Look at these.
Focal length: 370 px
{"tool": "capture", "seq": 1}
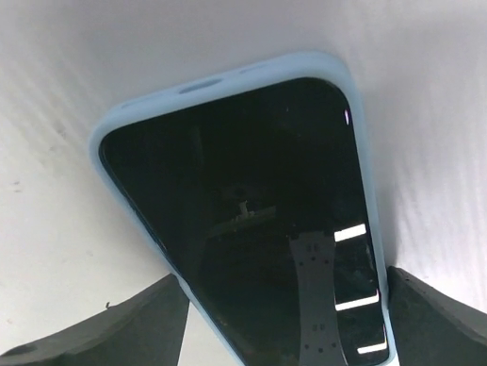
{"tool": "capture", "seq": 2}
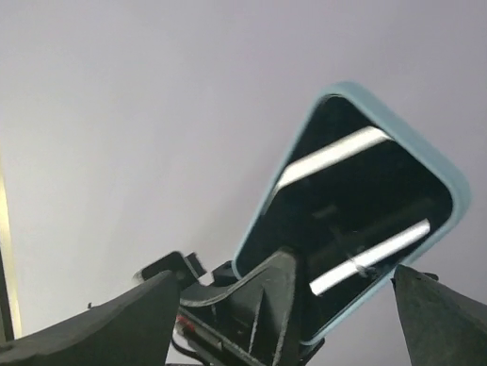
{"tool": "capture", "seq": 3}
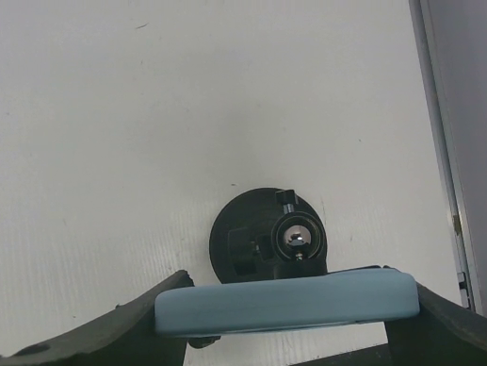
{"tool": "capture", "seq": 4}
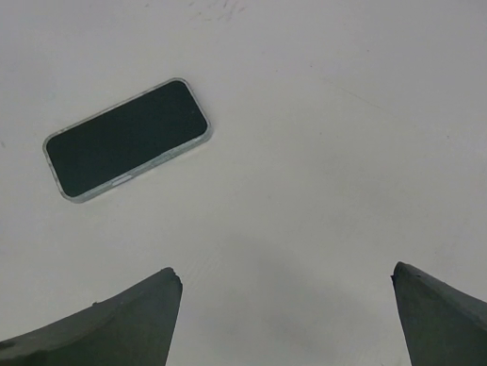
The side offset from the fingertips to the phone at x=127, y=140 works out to 15.3 cm left.
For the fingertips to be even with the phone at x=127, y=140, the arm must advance 20.5 cm.
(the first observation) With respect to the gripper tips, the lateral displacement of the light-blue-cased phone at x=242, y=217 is 1.4 cm left.
